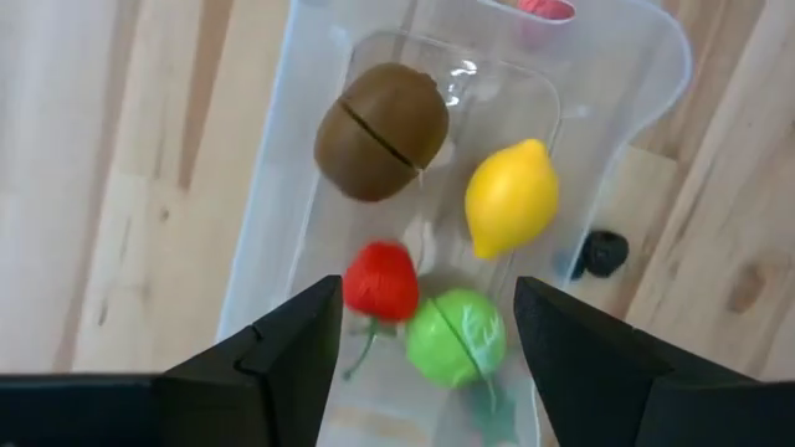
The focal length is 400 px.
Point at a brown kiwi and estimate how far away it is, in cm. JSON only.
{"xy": [378, 130], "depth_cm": 16.9}
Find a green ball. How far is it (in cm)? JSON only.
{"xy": [456, 335], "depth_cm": 19.3}
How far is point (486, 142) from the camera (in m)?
0.220
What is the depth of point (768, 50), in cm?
21.6
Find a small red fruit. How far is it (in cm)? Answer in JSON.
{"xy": [380, 279], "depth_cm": 19.5}
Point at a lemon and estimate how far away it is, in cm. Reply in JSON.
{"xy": [509, 196], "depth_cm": 18.3}
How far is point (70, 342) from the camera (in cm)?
23.4
